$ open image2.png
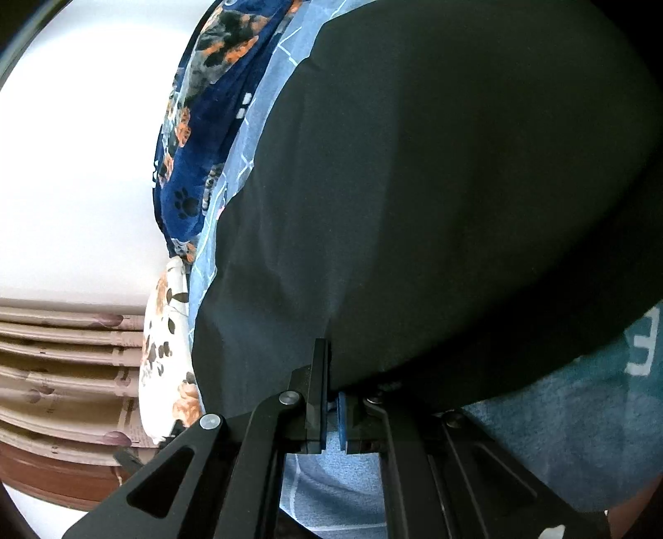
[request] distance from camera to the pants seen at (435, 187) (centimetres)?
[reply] 8.1
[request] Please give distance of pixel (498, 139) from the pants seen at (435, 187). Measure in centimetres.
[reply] 3.1
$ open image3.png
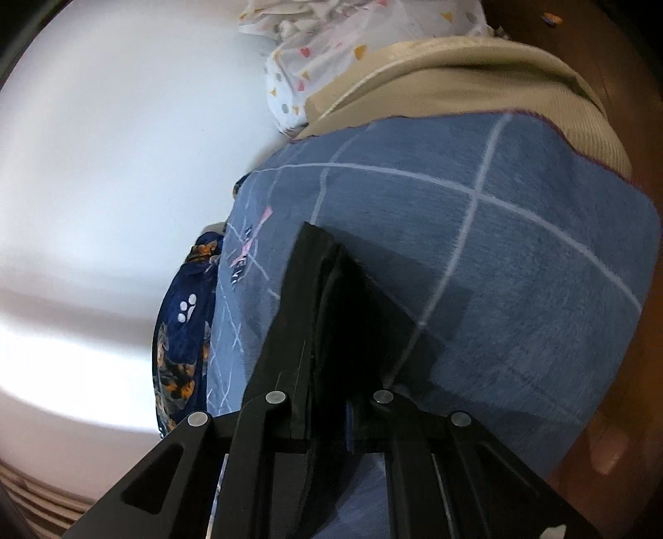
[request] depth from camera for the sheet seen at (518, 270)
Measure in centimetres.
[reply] 7.7
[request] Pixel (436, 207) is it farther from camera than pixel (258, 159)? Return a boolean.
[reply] false
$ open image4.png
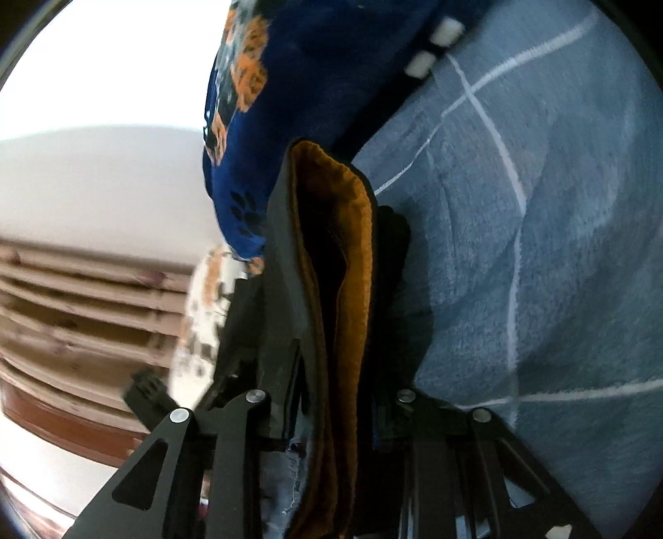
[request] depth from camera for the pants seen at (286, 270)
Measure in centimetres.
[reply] 10.4
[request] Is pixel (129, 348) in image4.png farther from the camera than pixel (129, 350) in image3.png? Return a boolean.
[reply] true
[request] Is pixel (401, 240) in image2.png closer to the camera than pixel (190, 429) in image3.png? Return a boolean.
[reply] false
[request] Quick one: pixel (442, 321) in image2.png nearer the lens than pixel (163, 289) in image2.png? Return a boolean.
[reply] true
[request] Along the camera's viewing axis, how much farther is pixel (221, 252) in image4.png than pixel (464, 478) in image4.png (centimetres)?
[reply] 60.5
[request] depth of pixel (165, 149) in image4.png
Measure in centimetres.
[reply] 39.2
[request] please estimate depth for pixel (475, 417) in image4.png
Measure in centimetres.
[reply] 6.5
